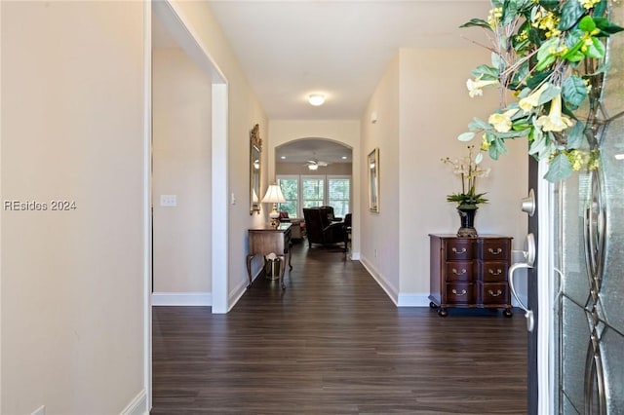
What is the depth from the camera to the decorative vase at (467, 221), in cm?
339.3
